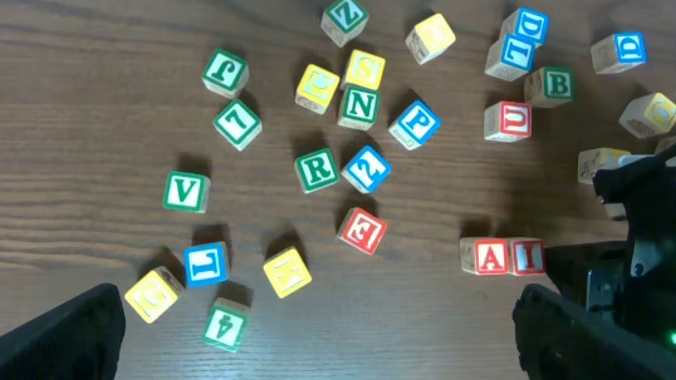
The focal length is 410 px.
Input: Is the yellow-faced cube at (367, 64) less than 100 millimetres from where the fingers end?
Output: no
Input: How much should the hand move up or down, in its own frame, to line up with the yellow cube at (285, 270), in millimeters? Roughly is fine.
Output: down by 150 millimetres
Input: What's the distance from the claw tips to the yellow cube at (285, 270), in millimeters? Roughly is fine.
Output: approx 242 millimetres
